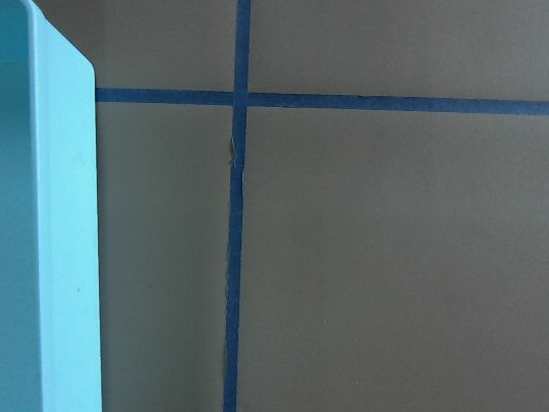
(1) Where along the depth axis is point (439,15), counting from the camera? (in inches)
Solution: 13.3 inches
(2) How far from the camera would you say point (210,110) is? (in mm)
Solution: 342 millimetres
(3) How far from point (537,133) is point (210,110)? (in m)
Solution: 0.238 metres
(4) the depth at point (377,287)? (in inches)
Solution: 13.7 inches
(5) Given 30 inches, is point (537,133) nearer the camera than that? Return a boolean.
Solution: true
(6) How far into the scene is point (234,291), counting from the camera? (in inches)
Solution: 13.7 inches
